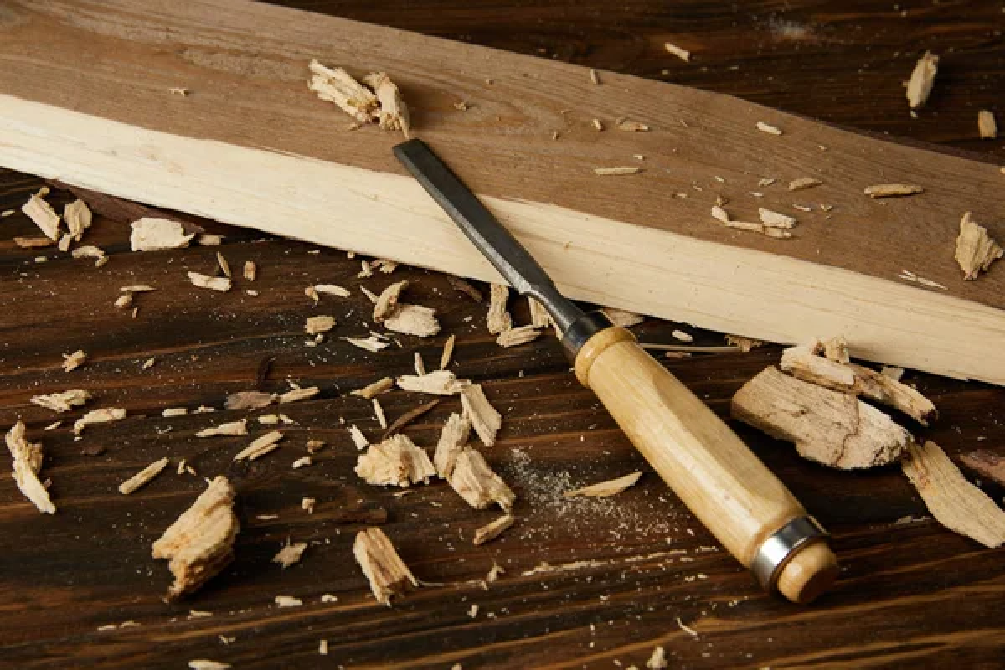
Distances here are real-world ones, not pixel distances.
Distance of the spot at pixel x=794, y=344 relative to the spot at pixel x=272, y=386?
roughly 223 mm
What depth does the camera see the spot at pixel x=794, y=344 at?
I'd estimate 783 mm.
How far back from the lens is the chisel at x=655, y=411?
Estimated at 686 mm.
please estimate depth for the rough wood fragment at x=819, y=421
The depth is 733 mm.
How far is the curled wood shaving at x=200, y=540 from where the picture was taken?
Depth: 682 mm.
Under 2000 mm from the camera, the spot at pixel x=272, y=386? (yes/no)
Yes
